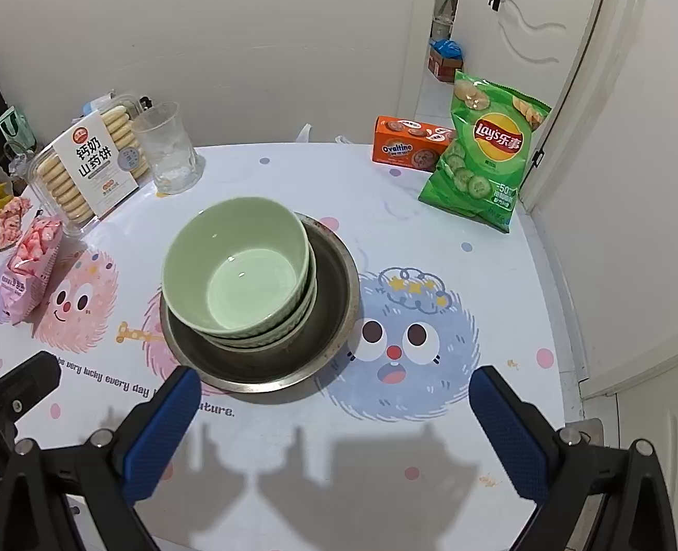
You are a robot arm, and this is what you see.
Can you see an open doorway? (yes/no) Answer: Yes
The point at (x=171, y=183): more than 55 centimetres from the lens or not? (yes/no) Answer: No
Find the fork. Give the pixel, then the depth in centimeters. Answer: Not in view
Tell me the distance between the round steel basin at pixel (x=331, y=309) and the point at (x=583, y=316). Give it in centimeters. Answer: 114.2
Can you tell if the stacked pale green ceramic bowls at pixel (x=238, y=274) is more than 10 centimetres away from the camera? (yes/no) Answer: Yes
